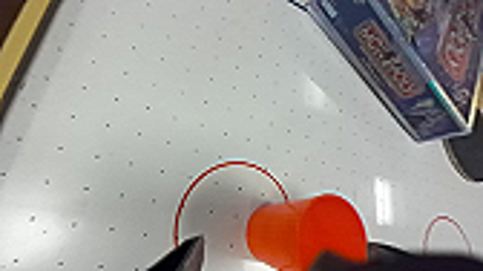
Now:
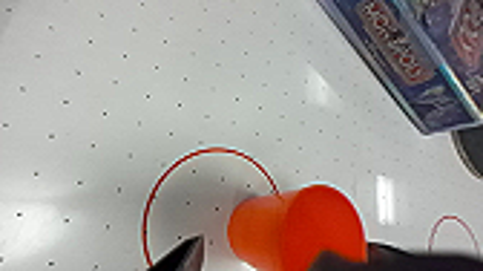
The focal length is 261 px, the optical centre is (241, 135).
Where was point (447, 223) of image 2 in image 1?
[440, 223]
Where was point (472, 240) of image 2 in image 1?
[464, 239]
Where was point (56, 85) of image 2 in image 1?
[99, 111]
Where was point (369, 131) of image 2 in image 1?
[367, 141]
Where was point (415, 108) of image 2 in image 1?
[409, 119]
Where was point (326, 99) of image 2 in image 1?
[328, 113]
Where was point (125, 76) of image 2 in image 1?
[155, 101]
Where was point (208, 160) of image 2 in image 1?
[228, 172]
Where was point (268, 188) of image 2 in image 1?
[280, 197]
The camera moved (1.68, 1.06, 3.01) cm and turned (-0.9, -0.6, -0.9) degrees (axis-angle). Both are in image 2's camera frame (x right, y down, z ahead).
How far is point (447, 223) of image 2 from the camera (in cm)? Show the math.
Same point in image 1: (440, 223)
Lens distortion: small
With the camera's turn undone = (440, 223) rotated by (0.9, 0.6, 0.9) degrees = (442, 222)
Shift in x = 442 - 447 = -5 px, too small to triangulate
Estimated depth ≈ 35.3 cm
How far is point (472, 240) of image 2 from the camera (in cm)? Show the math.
Same point in image 1: (464, 239)
Lens distortion: small
With the camera's turn undone = (464, 239) rotated by (0.9, 0.6, 0.9) degrees = (466, 239)
Shift in x = 466 - 472 = -6 px, too small to triangulate
Estimated depth ≈ 37.3 cm
